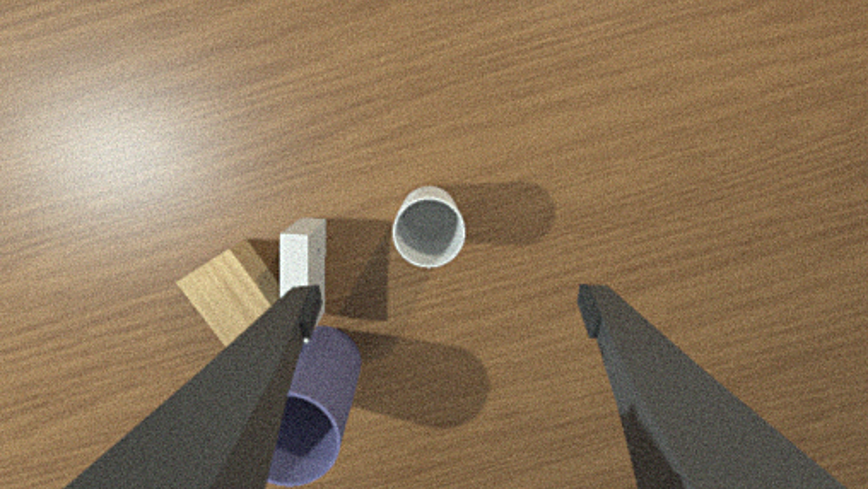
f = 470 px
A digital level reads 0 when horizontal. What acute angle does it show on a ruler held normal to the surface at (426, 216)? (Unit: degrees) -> 90
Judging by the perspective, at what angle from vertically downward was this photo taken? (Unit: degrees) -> 15
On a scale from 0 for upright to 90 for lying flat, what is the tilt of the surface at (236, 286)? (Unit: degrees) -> 90
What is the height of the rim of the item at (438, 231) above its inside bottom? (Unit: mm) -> 67
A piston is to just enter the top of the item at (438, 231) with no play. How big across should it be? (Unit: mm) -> 48
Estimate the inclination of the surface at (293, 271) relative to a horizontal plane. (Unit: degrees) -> 0
